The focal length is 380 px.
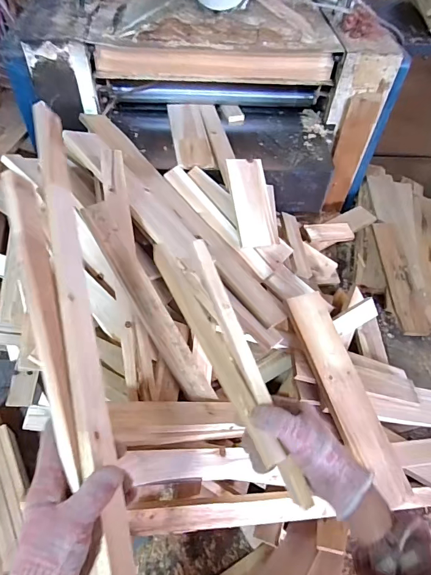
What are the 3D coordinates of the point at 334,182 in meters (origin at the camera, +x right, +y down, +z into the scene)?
(0.335, -0.294, 1.074)

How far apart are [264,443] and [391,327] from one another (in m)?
0.619

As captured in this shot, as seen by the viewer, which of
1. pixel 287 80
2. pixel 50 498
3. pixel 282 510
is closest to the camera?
pixel 50 498

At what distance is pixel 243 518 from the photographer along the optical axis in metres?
0.539

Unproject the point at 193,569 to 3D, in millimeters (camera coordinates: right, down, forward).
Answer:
(-35, 456, 619)

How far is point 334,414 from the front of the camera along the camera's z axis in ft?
2.086

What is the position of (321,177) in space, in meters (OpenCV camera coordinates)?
(0.237, -0.245, 0.856)

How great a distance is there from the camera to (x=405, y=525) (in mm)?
366

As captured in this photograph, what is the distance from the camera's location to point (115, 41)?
79.5cm

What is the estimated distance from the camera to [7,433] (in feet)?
2.233

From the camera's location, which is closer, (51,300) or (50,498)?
(50,498)

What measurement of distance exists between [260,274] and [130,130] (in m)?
0.471

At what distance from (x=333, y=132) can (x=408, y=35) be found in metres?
0.788

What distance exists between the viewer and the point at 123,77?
84.4cm

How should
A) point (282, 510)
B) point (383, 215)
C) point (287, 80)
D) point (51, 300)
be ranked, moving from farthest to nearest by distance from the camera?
point (383, 215), point (287, 80), point (282, 510), point (51, 300)

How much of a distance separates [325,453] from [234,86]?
33.11 inches

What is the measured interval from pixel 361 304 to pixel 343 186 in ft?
1.485

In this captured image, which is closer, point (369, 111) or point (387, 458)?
point (387, 458)

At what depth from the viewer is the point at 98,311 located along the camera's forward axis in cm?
63.8

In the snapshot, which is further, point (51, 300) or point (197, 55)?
point (197, 55)

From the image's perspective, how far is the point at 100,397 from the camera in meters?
0.414

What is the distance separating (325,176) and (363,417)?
512 mm

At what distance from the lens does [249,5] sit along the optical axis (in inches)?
30.94
